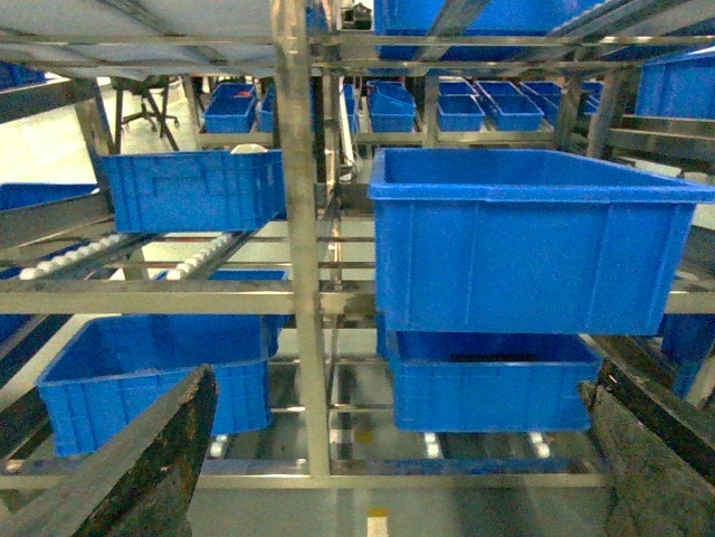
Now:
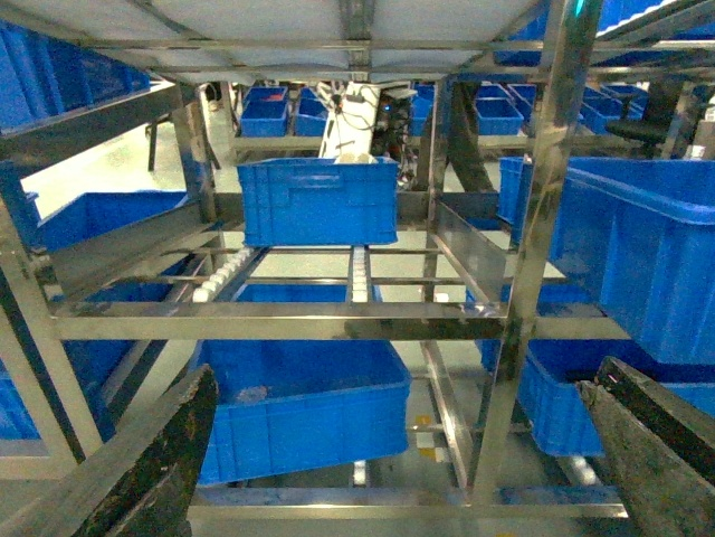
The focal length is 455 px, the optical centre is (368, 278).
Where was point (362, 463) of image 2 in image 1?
[224, 437]
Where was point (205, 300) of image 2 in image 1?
[32, 278]
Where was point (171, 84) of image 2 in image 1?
[66, 78]
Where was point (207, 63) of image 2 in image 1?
[69, 58]
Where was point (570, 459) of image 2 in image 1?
[422, 434]
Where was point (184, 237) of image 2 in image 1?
[82, 226]
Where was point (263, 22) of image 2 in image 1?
[60, 19]
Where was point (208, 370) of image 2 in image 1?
on the gripper
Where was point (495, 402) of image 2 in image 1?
[306, 374]
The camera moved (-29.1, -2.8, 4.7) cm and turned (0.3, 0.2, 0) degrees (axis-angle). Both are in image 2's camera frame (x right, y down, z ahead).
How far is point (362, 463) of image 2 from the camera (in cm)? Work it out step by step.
In image 1: (224, 437)
Lens distortion: small
Corrected for the turn = (224, 437) rotated by (-0.3, -0.2, 0) degrees = (222, 440)
Disparity in x = 222 - 362 = -140 px
Pixels from centre = 222 - 368 = -146 px
Depth = (focal length × move right - pixels from centre × move ahead) / disparity = (455 × (-29.1) - (-146) × 4.7) / (-140) = (-13240.5 - (-686.2)) / (-140) = -12554.3 / (-140) = 89.7 cm
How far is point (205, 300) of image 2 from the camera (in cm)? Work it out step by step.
In image 1: (32, 278)
Lens distortion: small
Corrected for the turn = (32, 278) rotated by (-0.3, -0.2, 0) degrees = (30, 280)
Disparity in x = 30 - 205 = -175 px
Pixels from centre = 30 - 368 = -338 px
Depth = (focal length × move right - pixels from centre × move ahead) / disparity = (455 × (-29.1) - (-338) × 4.7) / (-175) = (-13240.5 - (-1588.6)) / (-175) = -11651.9 / (-175) = 66.6 cm
